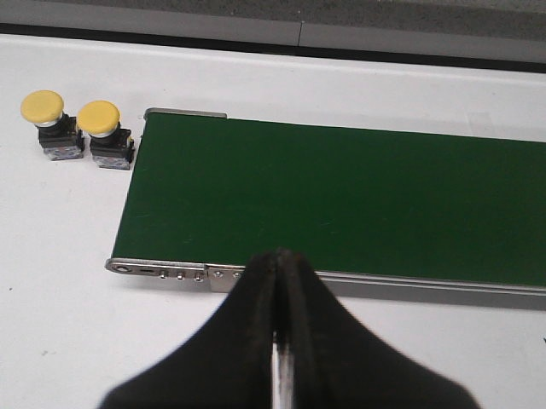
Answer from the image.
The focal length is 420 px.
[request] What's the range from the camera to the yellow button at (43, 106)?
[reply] 394 millimeters
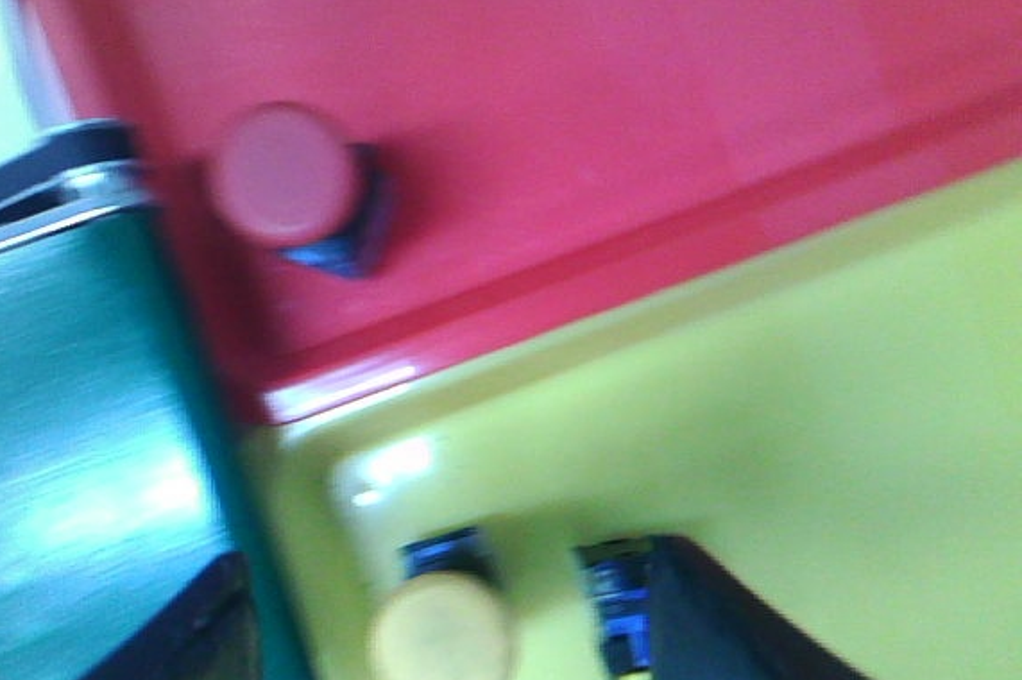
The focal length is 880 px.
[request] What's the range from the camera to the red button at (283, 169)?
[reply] 229 millimeters
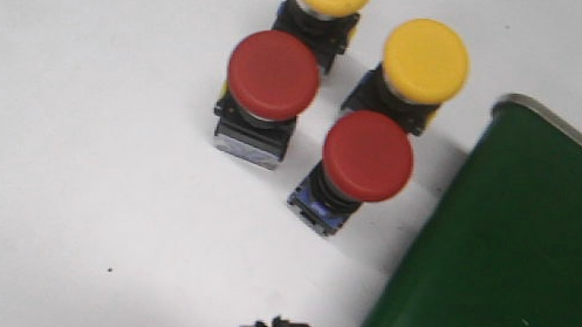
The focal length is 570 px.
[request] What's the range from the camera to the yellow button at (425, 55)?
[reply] 250 millimeters
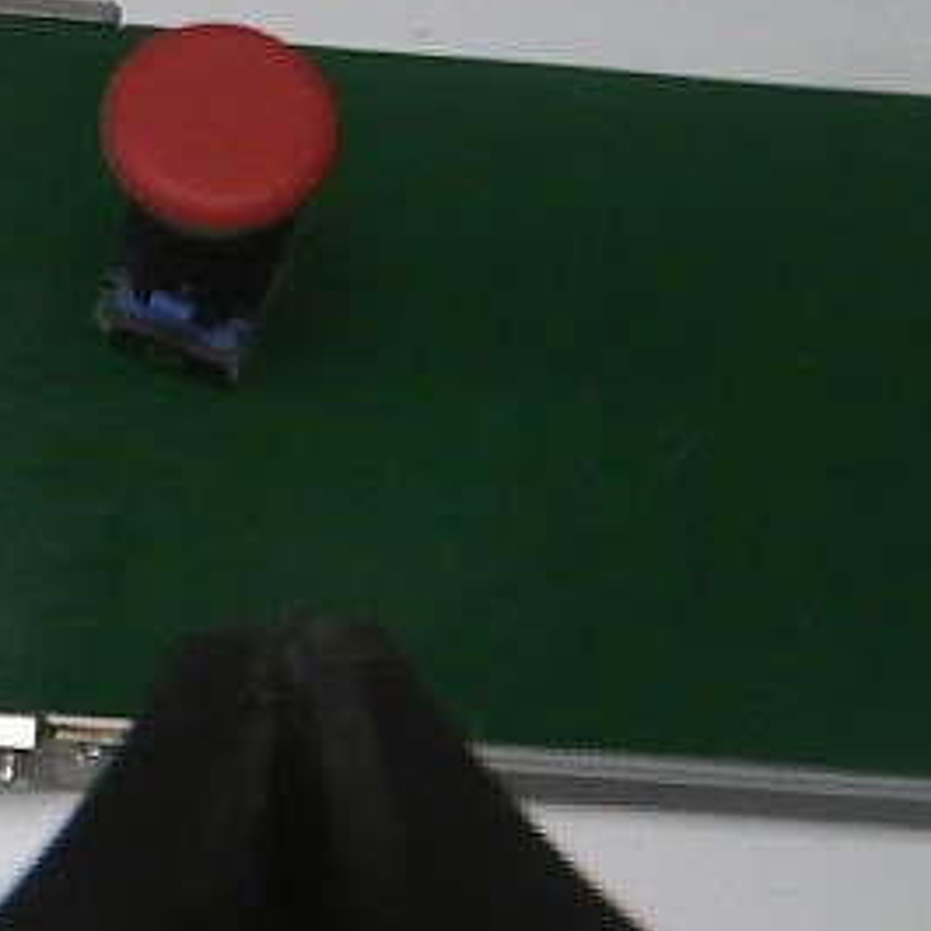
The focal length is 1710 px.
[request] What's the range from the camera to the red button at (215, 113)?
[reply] 288 millimeters
